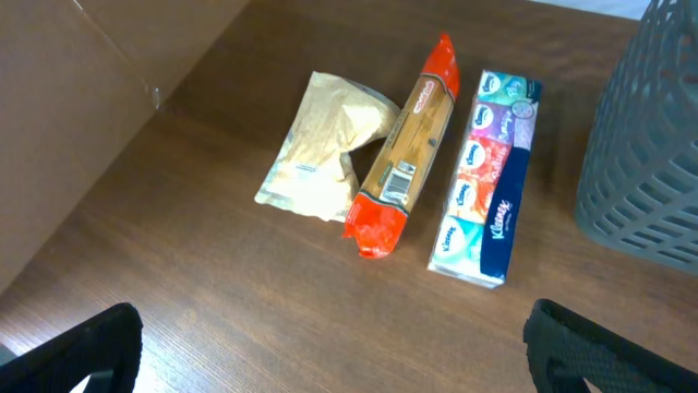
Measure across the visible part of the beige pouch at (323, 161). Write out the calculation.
Physical size: about 19.6 cm
Endpoints: (299, 213), (359, 85)
Size in pixels = sqrt((359 - 299)^2 + (213 - 85)^2) = 141 px
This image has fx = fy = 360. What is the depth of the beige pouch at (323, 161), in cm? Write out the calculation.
Distance from the camera = focal length * physical size / size in pixels = 360 * 19.6 / 141 = 50.0 cm
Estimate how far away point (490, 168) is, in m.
0.398
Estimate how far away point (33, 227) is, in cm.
47.7
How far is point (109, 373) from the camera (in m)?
0.084
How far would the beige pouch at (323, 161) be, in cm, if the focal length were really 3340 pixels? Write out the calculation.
Distance from the camera = focal length * physical size / size in pixels = 3340 * 19.6 / 141 = 464.3 cm
